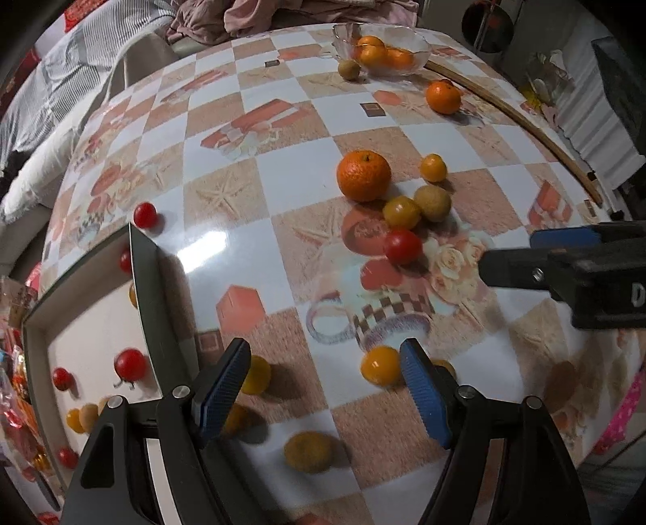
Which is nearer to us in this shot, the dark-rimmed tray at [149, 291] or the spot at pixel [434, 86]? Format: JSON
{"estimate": "dark-rimmed tray at [149, 291]"}

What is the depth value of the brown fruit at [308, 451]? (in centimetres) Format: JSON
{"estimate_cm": 10.1}

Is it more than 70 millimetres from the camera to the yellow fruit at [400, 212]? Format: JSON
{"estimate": true}

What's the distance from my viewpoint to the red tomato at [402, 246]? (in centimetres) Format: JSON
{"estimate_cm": 13.6}

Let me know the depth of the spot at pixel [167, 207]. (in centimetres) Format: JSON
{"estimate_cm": 16.8}

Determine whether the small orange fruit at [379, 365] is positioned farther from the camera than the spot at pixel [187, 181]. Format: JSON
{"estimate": false}

